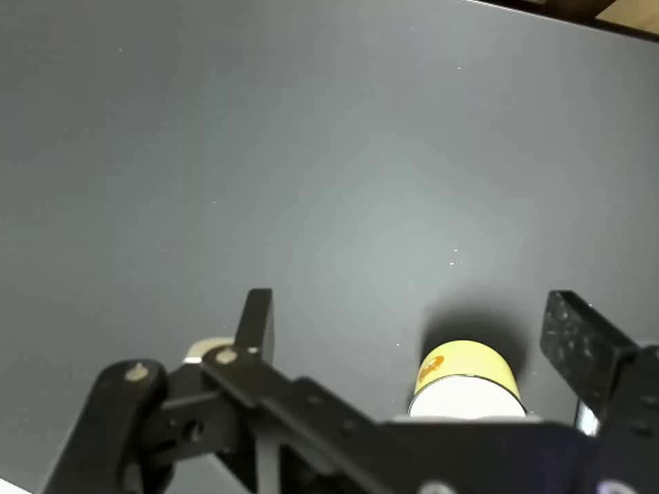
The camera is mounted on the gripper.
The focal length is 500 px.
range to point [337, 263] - 48.6 cm.
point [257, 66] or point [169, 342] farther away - Point [169, 342].
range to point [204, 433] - 11.5 cm.
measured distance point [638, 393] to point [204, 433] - 9.0 cm.
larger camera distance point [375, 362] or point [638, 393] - Point [375, 362].
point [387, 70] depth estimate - 43.6 cm.
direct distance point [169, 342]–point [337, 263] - 21.6 cm.
